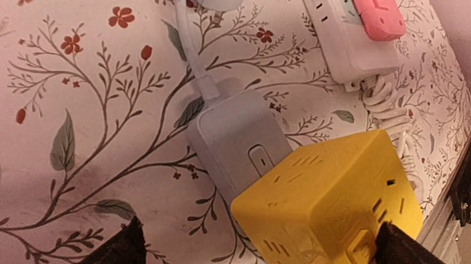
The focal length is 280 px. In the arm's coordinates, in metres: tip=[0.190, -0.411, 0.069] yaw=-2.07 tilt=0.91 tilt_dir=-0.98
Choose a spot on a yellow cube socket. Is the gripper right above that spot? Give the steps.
Yellow cube socket: pixel (312, 217)
Where the gripper would land: (202, 226)
Offset right in the image ≈ 0.006 m
Offset up in the image ≈ 0.011 m
Image right, in the arm's axes = (cos(yaw), sin(yaw)) = (cos(-2.07), sin(-2.07)) = (-0.479, -0.878)
Image up, in the arm's axes = (-sin(yaw), cos(yaw)) = (0.878, -0.479)
Move = offset right · image right + offset up · image up = 0.006 · (-0.479, -0.878) + 0.011 · (0.878, -0.479) = (0.007, -0.011) m
Target = tip + move = (0.190, -0.411) + (0.007, -0.011) = (0.197, -0.422) m
Length of the move = √(0.007² + (-0.011)²) = 0.013 m
Lined up (within 0.02 m)? 0.013 < 0.02, so yes
